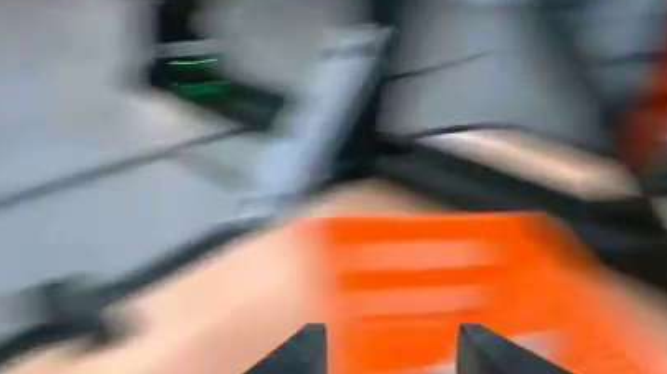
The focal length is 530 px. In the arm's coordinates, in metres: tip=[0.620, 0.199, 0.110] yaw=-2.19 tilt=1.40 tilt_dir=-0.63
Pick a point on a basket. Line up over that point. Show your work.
Basket: at (458, 275)
Spot straight below the gripper: below the picture
Offset right in the picture ≈ 0.052 m
Offset up in the picture ≈ 0.129 m
Picture right, in the arm's axes = (cos(yaw), sin(yaw)) = (cos(-2.19), sin(-2.19)) = (-0.580, -0.814)
Picture up, in the arm's axes = (-sin(yaw), cos(yaw)) = (0.814, -0.580)
Move = offset right * picture right + offset up * picture up = 0.052 * (-0.580, -0.814) + 0.129 * (0.814, -0.580) = (0.075, -0.117) m
Target = tip + move = (0.620, 0.199) + (0.075, -0.117) = (0.695, 0.082) m
Length of the move = sqrt(0.075^2 + (-0.117)^2) = 0.139 m
Lined up already (within 0.02 m)? 0.139 >= 0.02, so no
